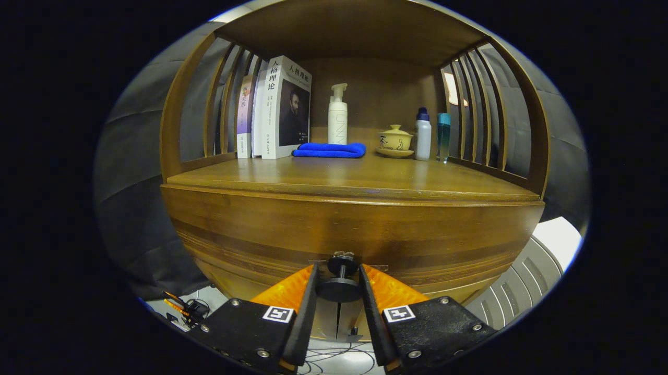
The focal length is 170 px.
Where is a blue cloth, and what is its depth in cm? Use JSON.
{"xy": [314, 150], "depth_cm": 32.8}
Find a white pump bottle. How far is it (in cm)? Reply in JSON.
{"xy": [337, 115], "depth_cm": 34.1}
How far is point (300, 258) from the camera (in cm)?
13.9
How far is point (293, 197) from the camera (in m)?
0.123
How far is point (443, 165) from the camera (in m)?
0.291
